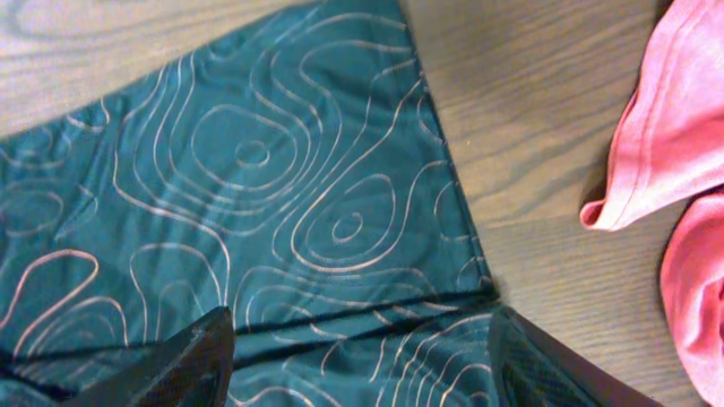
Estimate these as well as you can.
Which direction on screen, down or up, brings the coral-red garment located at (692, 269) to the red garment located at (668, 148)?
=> up
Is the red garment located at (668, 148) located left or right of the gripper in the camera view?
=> right
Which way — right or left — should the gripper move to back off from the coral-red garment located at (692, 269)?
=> left
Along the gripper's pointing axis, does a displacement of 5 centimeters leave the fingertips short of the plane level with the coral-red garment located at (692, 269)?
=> yep
